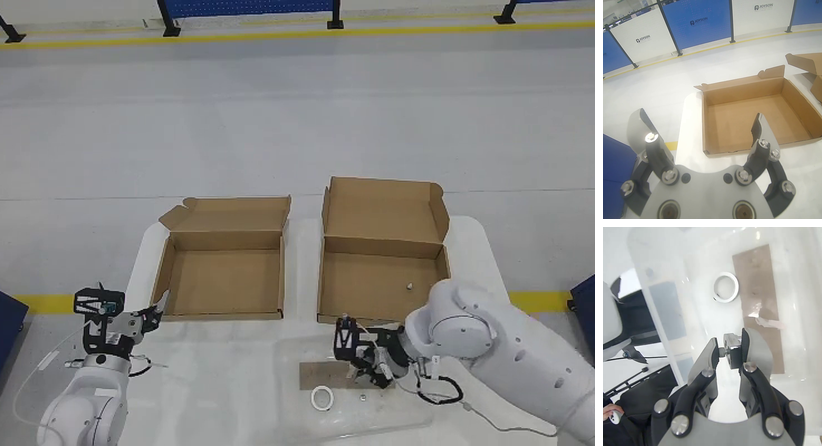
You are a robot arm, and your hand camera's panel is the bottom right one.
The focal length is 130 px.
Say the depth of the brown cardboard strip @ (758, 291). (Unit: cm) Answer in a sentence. Relative to the camera, the brown cardboard strip @ (758, 291) sits at a depth of 20.1 centimetres.
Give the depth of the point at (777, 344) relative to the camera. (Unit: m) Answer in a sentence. In this image, the depth of the point at (777, 344) is roughly 0.208 metres.
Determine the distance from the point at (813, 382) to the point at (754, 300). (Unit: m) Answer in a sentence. The direct distance between the point at (813, 382) and the point at (754, 300) works out to 0.170 metres.
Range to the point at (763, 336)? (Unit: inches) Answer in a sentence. Relative to the camera, the point at (763, 336) sits at a depth of 8.4 inches.
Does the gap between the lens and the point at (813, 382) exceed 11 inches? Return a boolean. false
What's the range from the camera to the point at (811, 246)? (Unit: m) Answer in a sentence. From the viewpoint of this photo, the point at (811, 246) is 0.162 metres away.
